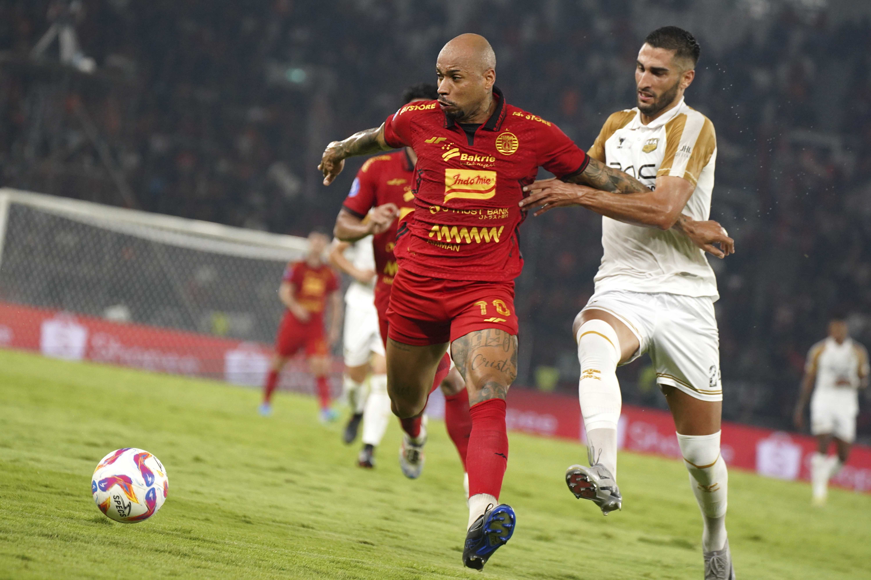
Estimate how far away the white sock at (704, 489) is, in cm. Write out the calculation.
Opposite edges: (699, 435), (718, 550)
True size ~ 37.2 cm
Size in pixels = sqrt((718 - 699)**2 + (550 - 435)**2) = 117 px
Focal length ~ 6300 px
Distance = focal length * true size / size in pixels = 6300 * 37.2 / 117 = 2003.1 cm
